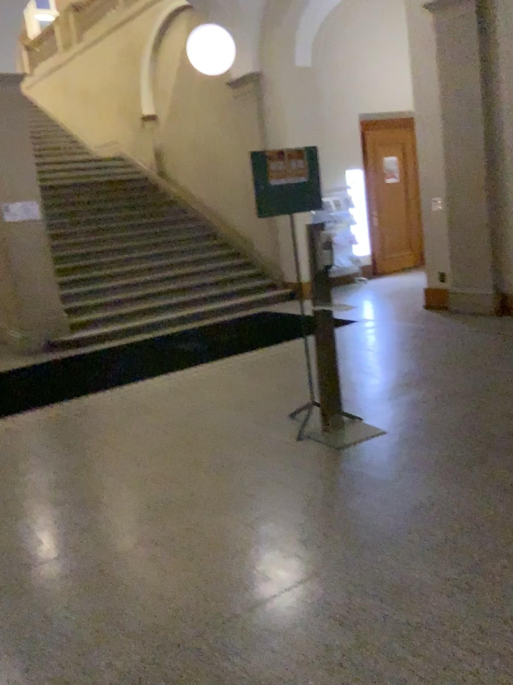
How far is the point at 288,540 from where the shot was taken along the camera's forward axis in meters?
3.14

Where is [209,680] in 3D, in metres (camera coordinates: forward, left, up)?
(2.29, 0.15, -1.10)

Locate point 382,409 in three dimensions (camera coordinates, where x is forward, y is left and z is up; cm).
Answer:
(470, -85, -45)

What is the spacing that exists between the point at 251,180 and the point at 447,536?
8.13 ft

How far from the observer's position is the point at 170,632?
256 cm

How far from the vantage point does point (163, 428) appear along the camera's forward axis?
4.87 meters

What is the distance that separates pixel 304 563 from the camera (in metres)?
2.93

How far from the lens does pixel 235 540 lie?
3186 mm

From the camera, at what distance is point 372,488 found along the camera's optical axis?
3569 millimetres

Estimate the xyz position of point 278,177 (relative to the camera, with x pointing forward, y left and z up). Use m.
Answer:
(4.41, -0.14, 1.05)

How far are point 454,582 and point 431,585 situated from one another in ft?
0.29

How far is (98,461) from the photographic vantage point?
14.4ft

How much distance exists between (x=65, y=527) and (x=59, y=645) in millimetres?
998

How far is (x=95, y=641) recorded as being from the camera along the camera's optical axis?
2.55m

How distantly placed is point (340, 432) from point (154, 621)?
2.03 meters

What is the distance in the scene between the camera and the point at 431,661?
226cm
